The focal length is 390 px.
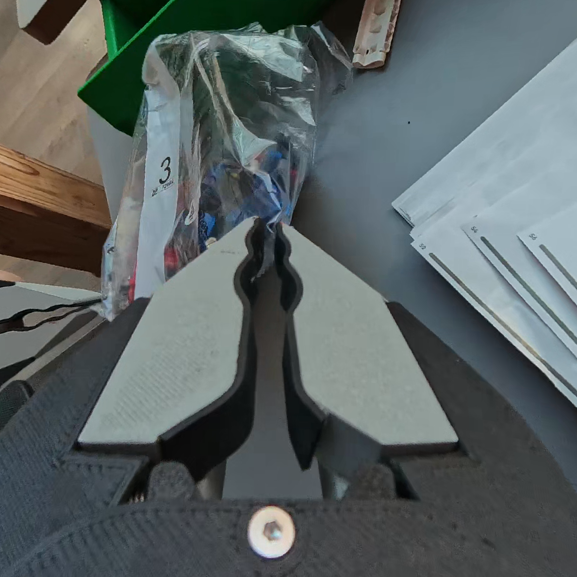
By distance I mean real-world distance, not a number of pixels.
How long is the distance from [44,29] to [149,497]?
61.1 cm

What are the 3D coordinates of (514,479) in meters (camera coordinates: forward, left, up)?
(0.064, -0.034, -0.029)

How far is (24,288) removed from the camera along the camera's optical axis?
0.279 m

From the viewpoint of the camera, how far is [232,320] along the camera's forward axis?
0.296 feet

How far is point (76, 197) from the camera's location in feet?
2.953

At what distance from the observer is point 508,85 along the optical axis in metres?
0.247

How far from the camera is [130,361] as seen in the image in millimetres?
78

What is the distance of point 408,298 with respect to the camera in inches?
10.26

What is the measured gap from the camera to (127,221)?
20.3 cm

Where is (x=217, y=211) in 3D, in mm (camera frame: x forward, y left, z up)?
(164, 31, 34)

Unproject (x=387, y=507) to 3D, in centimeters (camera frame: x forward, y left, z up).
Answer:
(5.5, -1.3, -2.9)

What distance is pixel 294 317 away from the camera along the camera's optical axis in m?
0.091

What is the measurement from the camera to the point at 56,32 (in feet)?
1.526
